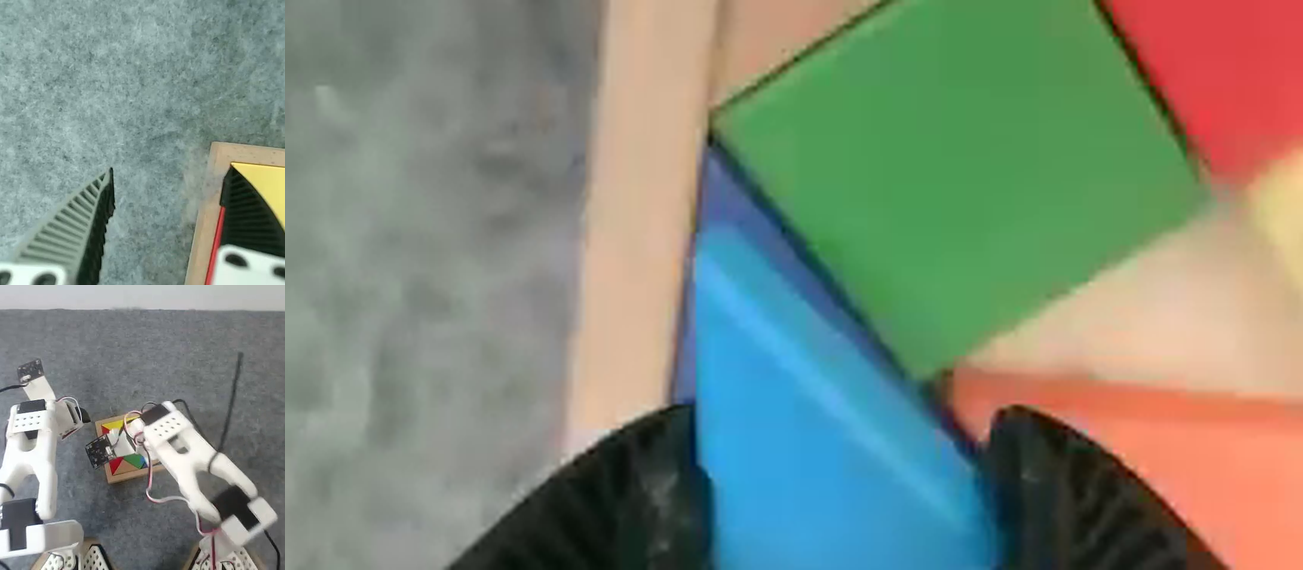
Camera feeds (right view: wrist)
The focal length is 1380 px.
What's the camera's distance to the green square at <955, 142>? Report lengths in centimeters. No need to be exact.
13 cm
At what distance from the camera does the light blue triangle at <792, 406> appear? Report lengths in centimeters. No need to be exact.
12 cm
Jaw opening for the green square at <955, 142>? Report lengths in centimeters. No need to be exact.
4 cm
